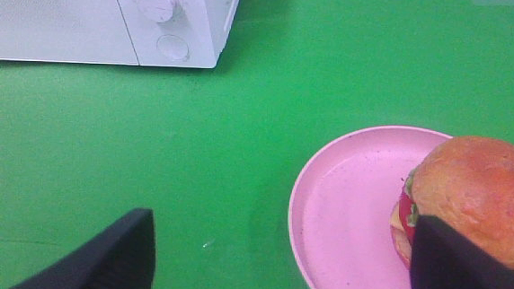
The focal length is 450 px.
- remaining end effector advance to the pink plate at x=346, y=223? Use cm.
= 23.9
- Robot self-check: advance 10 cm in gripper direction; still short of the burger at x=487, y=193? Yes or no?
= Yes
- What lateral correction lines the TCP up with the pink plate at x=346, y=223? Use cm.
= right: 5.7
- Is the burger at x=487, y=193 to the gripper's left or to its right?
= right
